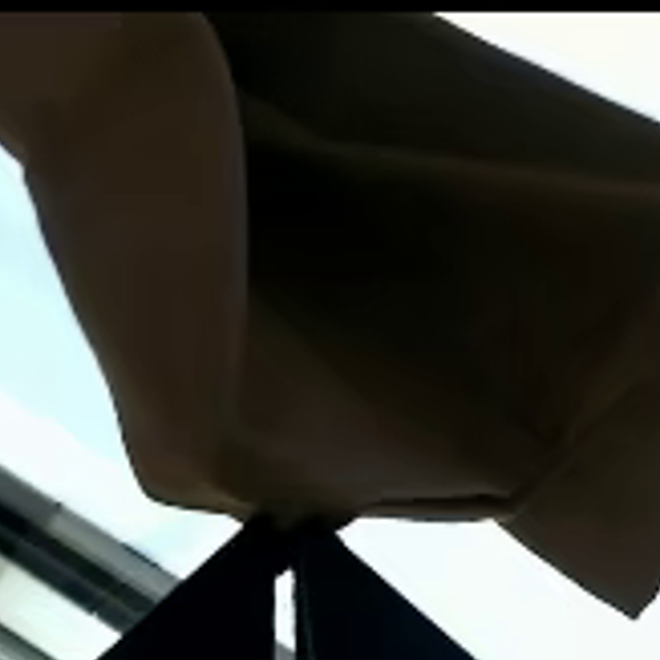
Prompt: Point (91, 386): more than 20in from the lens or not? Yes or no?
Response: No

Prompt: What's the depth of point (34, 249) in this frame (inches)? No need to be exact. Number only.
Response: 15

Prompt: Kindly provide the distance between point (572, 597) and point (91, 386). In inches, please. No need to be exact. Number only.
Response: 8

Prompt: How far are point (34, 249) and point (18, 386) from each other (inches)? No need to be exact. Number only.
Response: 2

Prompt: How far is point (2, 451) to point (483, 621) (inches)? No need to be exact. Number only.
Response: 8

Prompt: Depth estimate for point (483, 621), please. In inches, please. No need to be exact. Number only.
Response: 14

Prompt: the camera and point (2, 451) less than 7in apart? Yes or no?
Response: No

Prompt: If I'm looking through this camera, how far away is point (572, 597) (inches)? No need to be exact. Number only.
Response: 14

